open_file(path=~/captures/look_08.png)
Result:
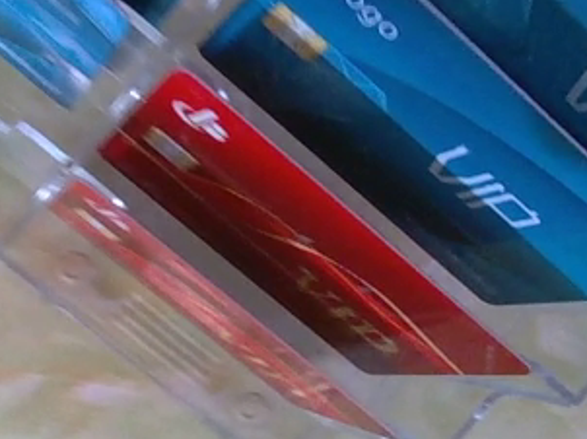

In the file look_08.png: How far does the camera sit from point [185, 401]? roughly 20.4 cm
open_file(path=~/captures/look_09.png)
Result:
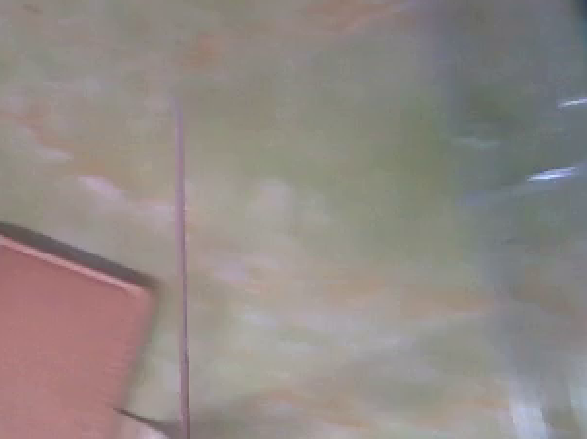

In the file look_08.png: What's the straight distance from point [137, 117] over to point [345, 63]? roughly 4.2 cm
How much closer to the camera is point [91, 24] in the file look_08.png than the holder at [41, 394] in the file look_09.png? 11.9 cm
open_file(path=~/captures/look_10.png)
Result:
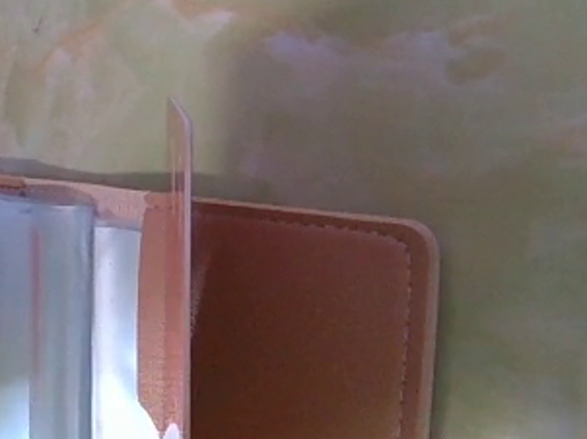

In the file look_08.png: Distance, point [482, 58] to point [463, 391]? roughly 13.3 cm
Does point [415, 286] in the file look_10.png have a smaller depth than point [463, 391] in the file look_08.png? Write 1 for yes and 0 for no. 1
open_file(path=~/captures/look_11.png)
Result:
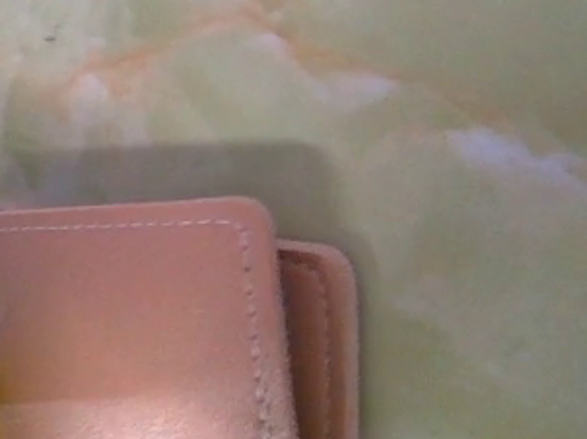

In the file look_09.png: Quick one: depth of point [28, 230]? roughly 25.4 cm
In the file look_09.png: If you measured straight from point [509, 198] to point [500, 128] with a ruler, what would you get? roughly 2.2 cm
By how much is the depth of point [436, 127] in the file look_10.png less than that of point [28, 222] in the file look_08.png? 7.1 cm
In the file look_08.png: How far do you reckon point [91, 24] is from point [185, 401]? roughly 11.3 cm
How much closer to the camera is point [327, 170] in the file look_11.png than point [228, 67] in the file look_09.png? 14.7 cm
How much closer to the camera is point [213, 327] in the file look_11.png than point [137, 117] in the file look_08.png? 4.0 cm
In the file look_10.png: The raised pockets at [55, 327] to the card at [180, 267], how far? roughly 4.2 cm
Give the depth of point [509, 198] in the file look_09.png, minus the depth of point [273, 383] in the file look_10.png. 10.8 cm
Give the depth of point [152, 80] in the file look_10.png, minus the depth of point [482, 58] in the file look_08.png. 3.0 cm
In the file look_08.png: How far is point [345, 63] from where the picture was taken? roughly 13.1 cm
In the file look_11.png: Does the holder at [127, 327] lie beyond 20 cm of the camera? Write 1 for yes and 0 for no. 0
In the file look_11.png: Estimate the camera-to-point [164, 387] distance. roughly 11.1 cm
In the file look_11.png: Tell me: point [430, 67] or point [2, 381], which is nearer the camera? point [430, 67]
